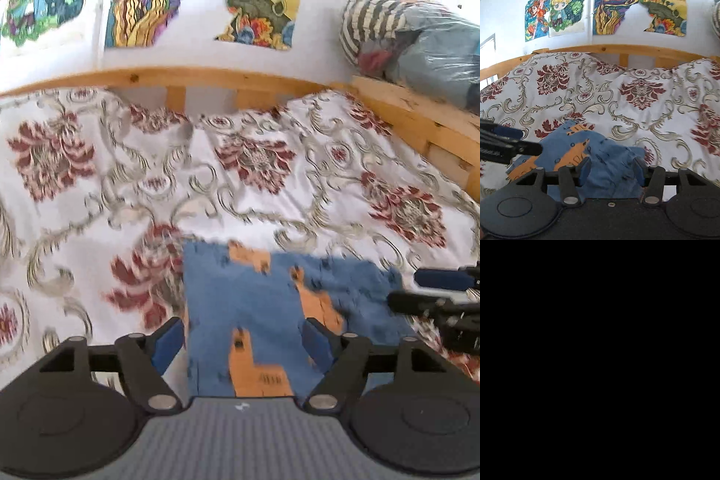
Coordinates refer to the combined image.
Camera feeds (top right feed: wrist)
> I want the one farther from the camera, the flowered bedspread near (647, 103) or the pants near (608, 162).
flowered bedspread
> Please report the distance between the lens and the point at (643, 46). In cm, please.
60
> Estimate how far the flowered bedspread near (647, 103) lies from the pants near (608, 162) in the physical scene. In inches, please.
11
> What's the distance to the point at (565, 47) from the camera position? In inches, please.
28
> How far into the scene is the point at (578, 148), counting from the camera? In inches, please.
9
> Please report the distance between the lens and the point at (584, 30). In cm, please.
69
